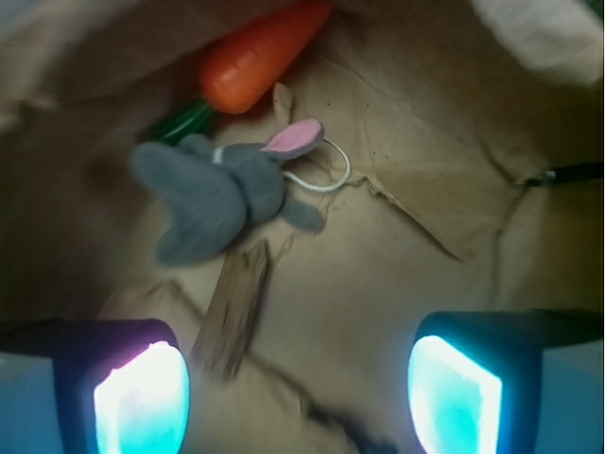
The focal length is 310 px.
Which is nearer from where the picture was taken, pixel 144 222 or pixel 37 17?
pixel 37 17

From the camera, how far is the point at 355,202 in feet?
0.54

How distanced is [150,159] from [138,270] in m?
0.07

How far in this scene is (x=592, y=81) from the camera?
7.3 centimetres

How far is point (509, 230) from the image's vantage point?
15.2 centimetres

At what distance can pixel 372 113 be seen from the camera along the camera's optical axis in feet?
0.55

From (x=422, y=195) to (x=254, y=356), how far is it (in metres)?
0.12

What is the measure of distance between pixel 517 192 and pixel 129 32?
7.10 inches

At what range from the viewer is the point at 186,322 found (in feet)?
0.49

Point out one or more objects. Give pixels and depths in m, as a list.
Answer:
- paper bag (425,170): 0.164 m

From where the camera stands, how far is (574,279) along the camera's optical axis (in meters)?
0.12

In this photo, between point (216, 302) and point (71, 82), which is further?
point (216, 302)

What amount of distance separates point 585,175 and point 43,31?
199mm

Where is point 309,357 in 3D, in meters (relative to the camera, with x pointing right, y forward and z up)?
(0.011, 0.154, -0.062)

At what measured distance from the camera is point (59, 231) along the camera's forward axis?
13.0 centimetres

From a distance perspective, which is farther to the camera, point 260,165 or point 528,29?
point 260,165

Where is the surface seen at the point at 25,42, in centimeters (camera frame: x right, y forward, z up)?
(-6.7, 7.0, 4.8)

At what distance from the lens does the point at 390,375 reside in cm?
15.3
